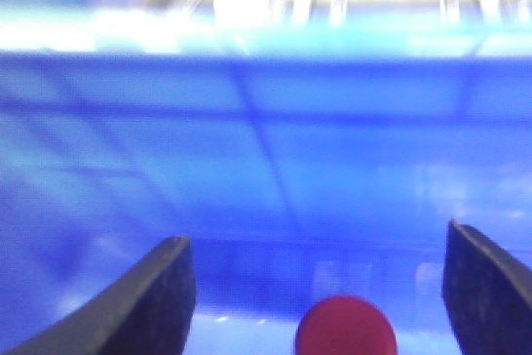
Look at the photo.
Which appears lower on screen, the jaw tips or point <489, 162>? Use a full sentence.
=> The jaw tips are lower in the picture.
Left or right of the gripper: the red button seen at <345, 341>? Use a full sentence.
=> To center on the red button seen at <345, 341>, the arm must translate right.
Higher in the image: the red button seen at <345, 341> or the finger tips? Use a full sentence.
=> In the image, the finger tips appear higher than the red button seen at <345, 341>.
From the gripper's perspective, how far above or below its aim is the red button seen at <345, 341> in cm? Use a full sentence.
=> Looking through the wrist camera, the vertical separation between the gripper's forward line and the red button seen at <345, 341> is 6.9 centimeters down.
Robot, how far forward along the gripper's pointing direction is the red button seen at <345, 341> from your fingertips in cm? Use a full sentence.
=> The gripper's remaining advance to be level with the red button seen at <345, 341> is 4.9 centimeters.
